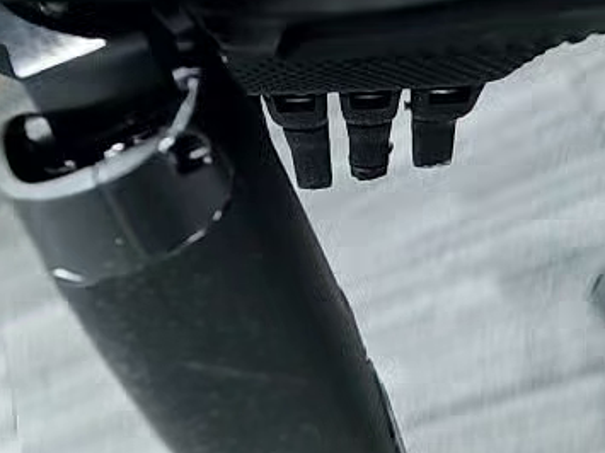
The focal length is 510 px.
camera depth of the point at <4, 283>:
0.931 m
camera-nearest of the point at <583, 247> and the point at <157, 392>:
The point at <157, 392>
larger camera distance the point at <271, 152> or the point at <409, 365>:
The point at <409, 365>
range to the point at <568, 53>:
0.569 m
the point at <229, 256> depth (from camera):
0.073 m
